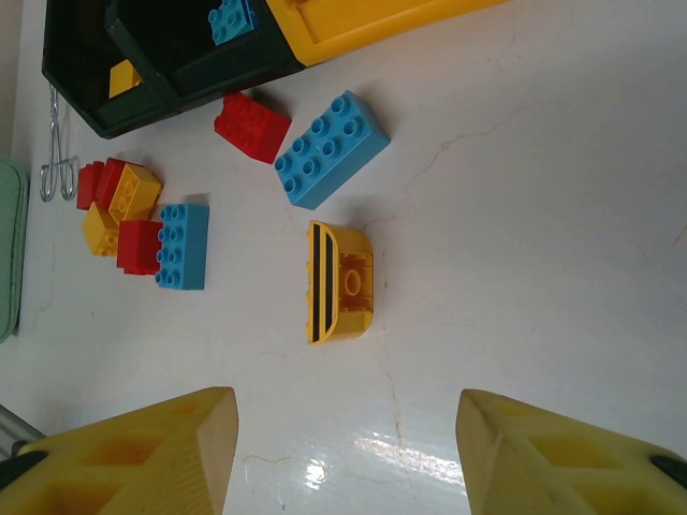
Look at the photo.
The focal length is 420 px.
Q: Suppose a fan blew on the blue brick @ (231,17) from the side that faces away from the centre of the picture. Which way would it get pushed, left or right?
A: right
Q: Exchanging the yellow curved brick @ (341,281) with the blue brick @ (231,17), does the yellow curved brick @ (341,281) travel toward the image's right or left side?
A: left
